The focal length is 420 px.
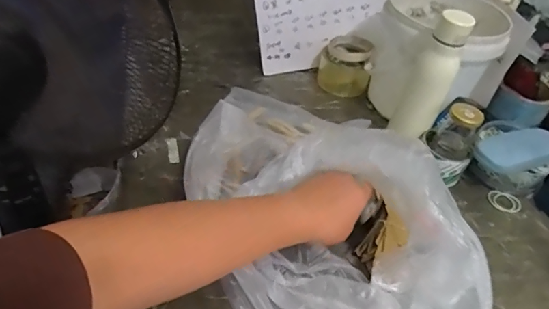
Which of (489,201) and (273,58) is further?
(273,58)

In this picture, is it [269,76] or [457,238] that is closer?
[457,238]

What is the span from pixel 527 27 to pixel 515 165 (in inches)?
9.14

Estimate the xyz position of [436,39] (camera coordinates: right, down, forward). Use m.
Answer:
(0.232, -0.164, 0.596)

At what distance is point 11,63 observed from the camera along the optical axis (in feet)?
1.33

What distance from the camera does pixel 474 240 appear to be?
0.44 metres

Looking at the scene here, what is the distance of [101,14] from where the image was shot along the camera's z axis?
1006 millimetres

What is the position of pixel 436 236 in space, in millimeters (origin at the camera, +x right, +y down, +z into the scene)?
(166, 84, 426)

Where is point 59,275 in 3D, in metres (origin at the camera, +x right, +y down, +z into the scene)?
(-0.144, 0.081, 0.280)

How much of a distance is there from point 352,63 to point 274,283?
19.46 inches

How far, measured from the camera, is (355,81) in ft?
2.67

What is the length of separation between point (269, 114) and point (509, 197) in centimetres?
41.0

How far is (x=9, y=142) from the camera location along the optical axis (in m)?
0.47

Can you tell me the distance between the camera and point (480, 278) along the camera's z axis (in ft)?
1.40

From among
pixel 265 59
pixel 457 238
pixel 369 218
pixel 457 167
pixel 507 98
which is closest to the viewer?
pixel 457 238

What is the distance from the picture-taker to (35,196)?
51.3cm

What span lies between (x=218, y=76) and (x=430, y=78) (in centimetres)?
39.4

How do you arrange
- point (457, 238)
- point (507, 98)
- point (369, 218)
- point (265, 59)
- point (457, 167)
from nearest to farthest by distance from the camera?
point (457, 238)
point (369, 218)
point (457, 167)
point (507, 98)
point (265, 59)

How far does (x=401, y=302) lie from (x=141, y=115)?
44.7cm

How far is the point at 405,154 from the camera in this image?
44.7cm

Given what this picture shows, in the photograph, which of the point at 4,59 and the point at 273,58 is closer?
the point at 4,59

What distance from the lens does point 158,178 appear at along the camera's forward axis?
1.970ft

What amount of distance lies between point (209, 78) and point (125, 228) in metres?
0.51
